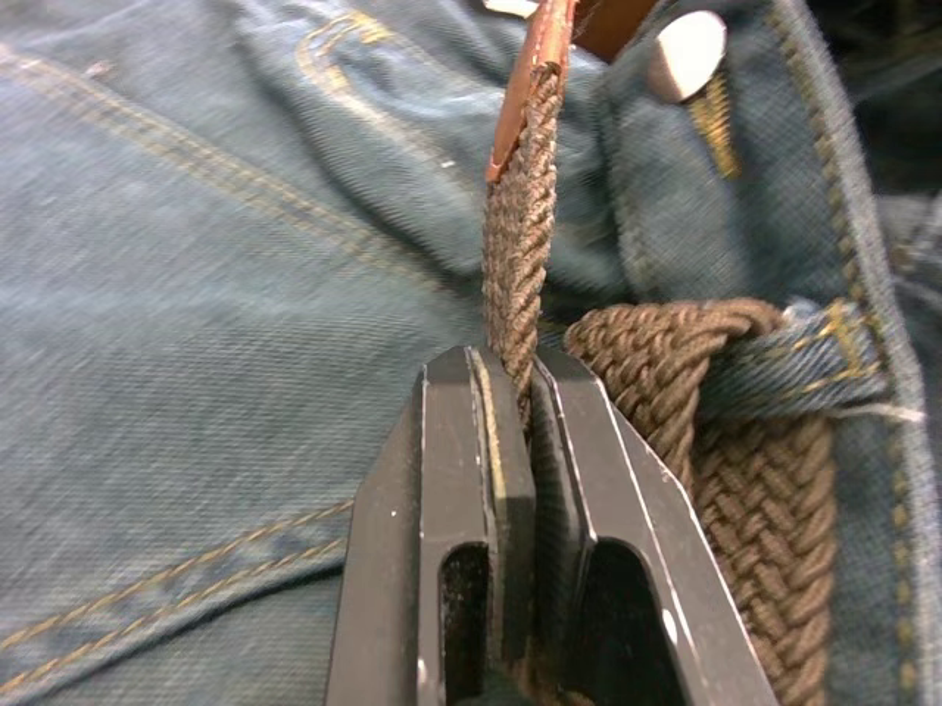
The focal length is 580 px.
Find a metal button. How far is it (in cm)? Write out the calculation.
Location: (692, 43)
Opposite edges: (655, 48), (718, 64)
Span in pixels = √((718 - 655)² + (64 - 48)²) = 65 px
True span ≈ 1.4 cm
Distance = focal length × true span / span in pixels = 580 × 1.4 / 65 = 12.5 cm
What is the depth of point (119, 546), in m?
0.110
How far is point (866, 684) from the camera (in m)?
0.074
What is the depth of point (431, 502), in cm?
6.0
